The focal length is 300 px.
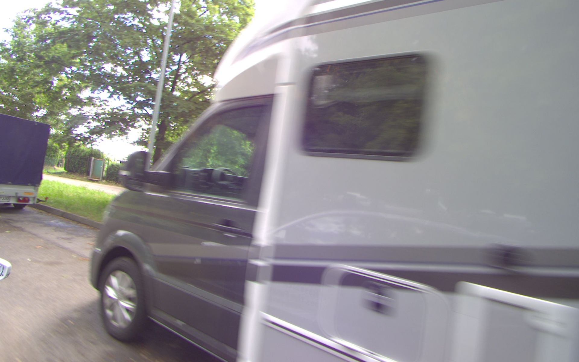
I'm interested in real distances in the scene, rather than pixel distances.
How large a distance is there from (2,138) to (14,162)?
67cm

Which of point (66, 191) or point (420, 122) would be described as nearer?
point (420, 122)

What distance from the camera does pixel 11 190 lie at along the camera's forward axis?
6790 millimetres

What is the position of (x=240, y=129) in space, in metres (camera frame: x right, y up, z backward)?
(-0.43, 0.48, -2.51)

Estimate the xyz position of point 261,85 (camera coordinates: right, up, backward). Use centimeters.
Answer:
(-21, 71, -211)

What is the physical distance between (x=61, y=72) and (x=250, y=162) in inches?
442

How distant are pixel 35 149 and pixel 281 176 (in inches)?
335

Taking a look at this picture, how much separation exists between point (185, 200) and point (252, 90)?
3.22 feet

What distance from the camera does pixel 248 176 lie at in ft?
6.91

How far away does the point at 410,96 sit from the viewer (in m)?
1.51

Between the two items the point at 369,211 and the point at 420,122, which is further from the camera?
the point at 369,211

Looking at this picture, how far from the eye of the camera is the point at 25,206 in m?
7.77

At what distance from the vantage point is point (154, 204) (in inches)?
99.0

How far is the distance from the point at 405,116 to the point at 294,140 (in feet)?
2.09

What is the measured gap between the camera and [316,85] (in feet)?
5.69

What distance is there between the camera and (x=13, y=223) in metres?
6.43

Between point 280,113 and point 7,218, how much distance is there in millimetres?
8113

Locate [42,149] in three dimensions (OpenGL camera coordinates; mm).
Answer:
(-6316, 972, -7561)

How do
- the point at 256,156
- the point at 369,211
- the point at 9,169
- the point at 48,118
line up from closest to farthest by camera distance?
the point at 369,211 → the point at 256,156 → the point at 9,169 → the point at 48,118

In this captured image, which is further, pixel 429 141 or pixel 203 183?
pixel 203 183

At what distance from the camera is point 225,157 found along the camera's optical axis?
2.27m

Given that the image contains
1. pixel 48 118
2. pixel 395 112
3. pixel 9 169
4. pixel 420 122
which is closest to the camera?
pixel 420 122

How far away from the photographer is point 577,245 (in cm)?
107
